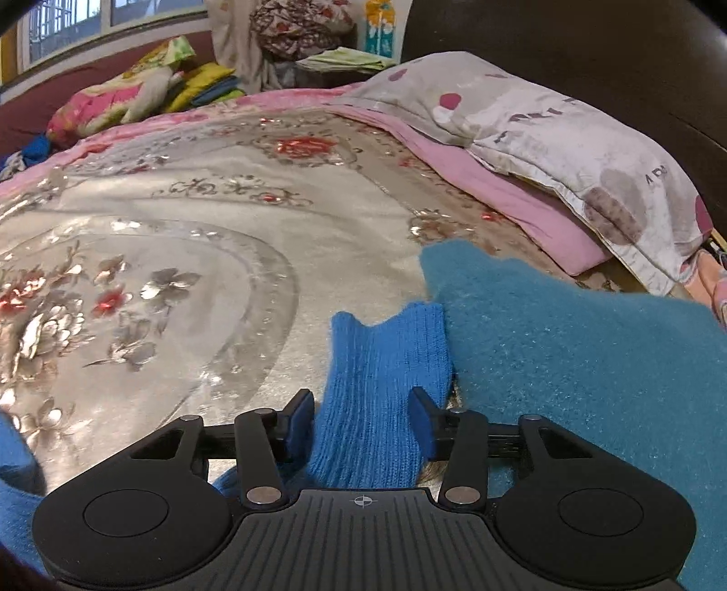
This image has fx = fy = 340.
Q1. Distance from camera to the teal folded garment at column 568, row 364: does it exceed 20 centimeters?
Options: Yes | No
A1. No

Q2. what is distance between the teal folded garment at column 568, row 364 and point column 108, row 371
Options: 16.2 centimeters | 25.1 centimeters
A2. 25.1 centimeters

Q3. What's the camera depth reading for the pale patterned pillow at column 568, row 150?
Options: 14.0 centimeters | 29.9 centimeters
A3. 29.9 centimeters

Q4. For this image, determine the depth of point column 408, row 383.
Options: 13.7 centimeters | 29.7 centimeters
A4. 13.7 centimeters

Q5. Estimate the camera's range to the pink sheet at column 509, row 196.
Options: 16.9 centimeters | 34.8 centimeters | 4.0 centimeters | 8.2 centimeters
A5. 34.8 centimeters

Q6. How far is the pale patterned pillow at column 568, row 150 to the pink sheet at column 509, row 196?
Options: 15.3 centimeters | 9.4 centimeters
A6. 9.4 centimeters

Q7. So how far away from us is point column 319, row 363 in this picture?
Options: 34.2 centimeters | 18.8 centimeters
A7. 18.8 centimeters

